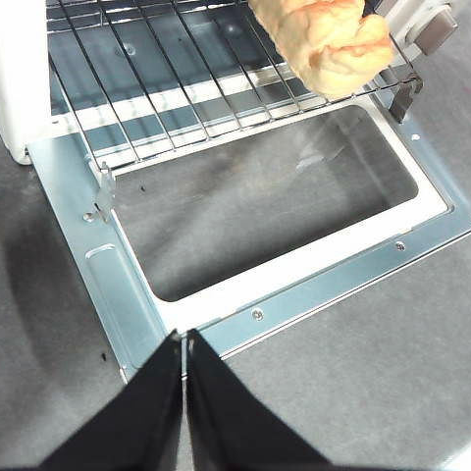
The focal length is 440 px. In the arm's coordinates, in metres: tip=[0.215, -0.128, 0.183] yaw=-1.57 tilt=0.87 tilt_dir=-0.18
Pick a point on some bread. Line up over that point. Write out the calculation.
Bread: at (329, 38)
Going straight down, the gripper lands at: (130, 416)
Gap right in the picture ≈ 0.096 m
Gap up in the picture ≈ 0.200 m
Picture right, in the arm's axes = (cos(yaw), sin(yaw)) = (cos(-1.57), sin(-1.57)) = (0.001, -1.000)
Picture up, in the arm's axes = (-sin(yaw), cos(yaw)) = (1.000, 0.001)
Move = gap right * picture right + gap up * picture up = 0.096 * (0.001, -1.000) + 0.200 * (1.000, 0.001) = (0.200, -0.096) m
Goal = tip + move = (0.215, -0.128) + (0.200, -0.096) = (0.415, -0.224) m
Length of the move = sqrt(0.200^2 + (-0.096)^2) = 0.222 m
Lined up to begin with (within 0.02 m)? 0.222 >= 0.02, so no
